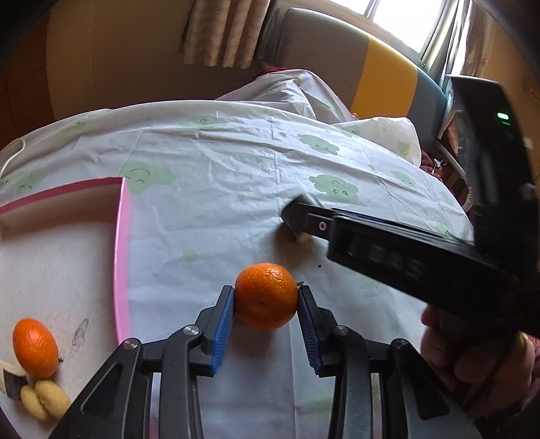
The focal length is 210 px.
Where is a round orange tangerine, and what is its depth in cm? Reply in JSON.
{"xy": [266, 295], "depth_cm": 10.6}
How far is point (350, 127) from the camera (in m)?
0.472
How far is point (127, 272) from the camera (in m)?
0.121
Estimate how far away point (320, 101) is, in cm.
55.2
